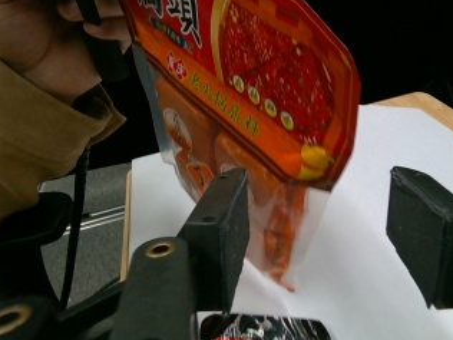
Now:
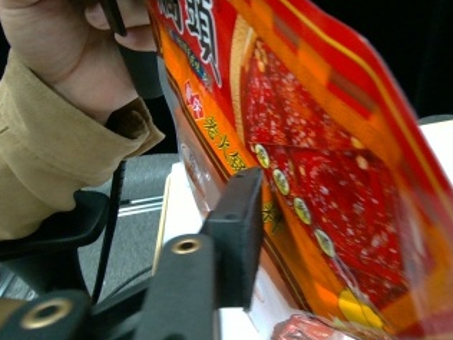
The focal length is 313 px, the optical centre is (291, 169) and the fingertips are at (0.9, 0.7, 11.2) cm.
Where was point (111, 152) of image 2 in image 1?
[79, 133]
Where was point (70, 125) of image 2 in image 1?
[40, 108]
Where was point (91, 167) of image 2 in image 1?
[59, 149]
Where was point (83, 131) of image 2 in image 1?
[52, 113]
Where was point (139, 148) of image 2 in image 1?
[104, 130]
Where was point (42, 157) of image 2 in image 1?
[11, 142]
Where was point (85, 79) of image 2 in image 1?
[53, 66]
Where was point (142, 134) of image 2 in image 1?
[106, 116]
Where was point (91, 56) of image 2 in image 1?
[57, 46]
